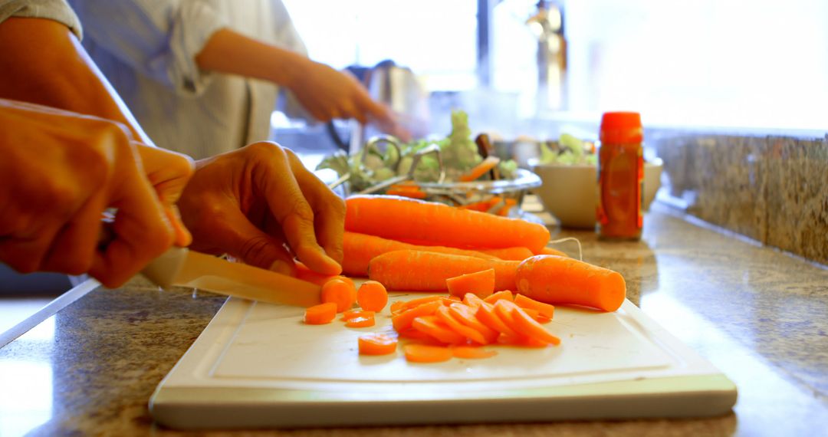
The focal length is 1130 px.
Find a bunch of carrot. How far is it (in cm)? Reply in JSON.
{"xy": [470, 325], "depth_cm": 68.0}
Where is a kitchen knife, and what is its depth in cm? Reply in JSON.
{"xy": [229, 279], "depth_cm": 72.5}
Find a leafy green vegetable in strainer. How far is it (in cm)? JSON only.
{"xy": [427, 165], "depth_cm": 117.1}
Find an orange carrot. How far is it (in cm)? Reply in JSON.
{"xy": [440, 224], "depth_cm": 89.1}
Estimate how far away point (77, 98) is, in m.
0.93
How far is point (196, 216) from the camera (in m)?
0.81
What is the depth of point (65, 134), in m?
0.61
